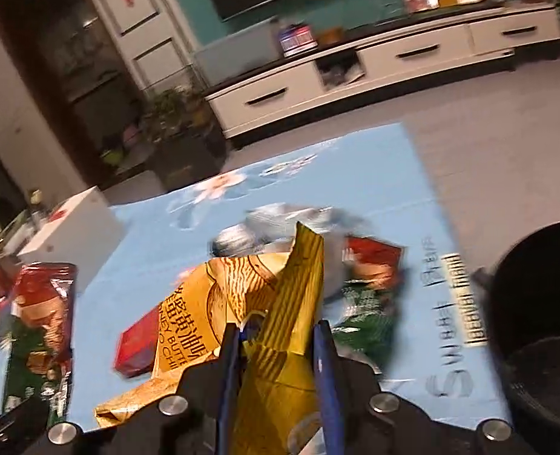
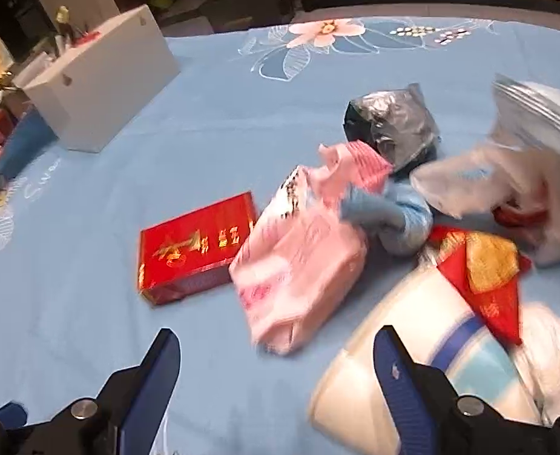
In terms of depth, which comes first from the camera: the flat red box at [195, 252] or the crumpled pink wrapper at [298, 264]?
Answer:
The crumpled pink wrapper, I think.
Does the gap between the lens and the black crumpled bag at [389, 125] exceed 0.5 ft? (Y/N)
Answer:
Y
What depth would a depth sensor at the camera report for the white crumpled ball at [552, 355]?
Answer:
0.4 ft from the camera.
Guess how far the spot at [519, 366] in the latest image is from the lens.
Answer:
The depth is 0.4 ft.
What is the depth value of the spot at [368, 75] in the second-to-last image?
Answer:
About 5.8 ft.
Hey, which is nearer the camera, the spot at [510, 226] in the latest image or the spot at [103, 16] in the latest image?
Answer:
The spot at [510, 226] in the latest image is nearer the lens.
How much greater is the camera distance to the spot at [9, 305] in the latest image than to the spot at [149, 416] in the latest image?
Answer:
It's 0.7 ft deeper.
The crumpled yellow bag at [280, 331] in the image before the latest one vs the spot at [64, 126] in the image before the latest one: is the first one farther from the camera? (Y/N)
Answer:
N
